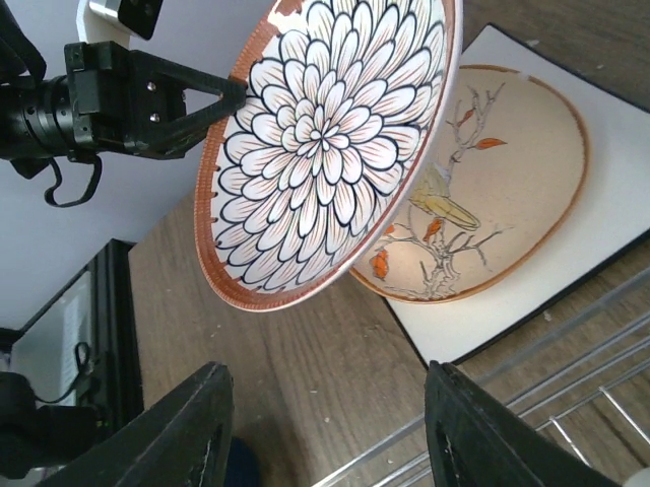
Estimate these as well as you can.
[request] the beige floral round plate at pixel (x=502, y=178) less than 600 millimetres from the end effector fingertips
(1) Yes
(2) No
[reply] 1
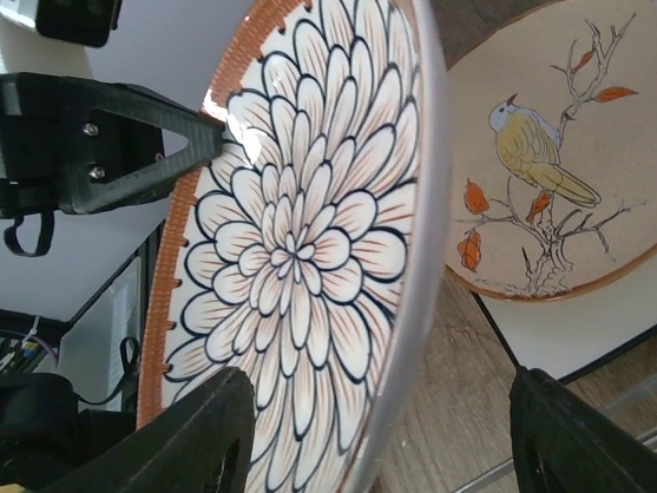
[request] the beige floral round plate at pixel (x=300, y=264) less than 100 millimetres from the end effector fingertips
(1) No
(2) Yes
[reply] 2
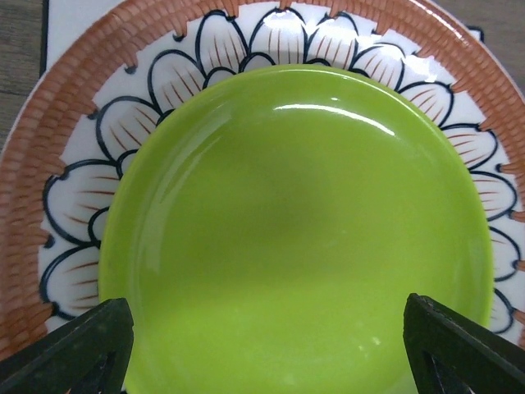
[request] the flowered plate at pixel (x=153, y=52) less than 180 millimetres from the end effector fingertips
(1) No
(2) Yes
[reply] 2
